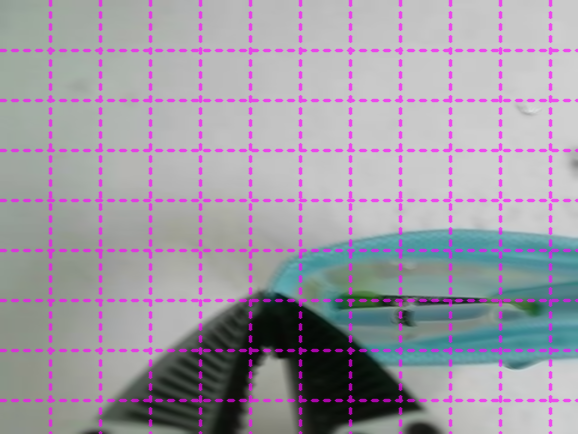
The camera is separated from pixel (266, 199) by 30cm.
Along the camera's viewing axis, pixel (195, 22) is 33cm out.
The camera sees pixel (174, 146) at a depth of 31cm.
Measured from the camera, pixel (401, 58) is 31cm away.
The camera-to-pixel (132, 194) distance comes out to 31cm.
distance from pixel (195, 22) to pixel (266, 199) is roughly 15cm
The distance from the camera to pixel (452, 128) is 30cm.
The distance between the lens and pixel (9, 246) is 32cm.
